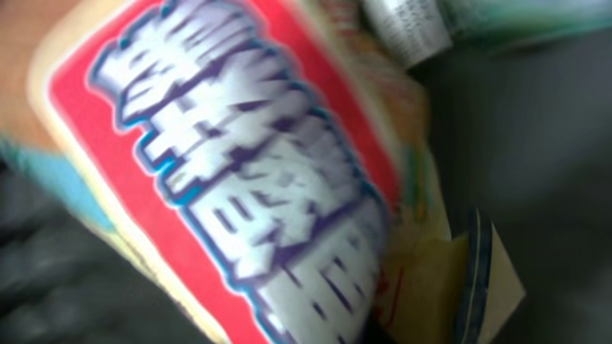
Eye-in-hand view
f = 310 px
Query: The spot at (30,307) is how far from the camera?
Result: 0.134 m
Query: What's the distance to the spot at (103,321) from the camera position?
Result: 0.138 m
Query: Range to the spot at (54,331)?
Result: 0.135 m
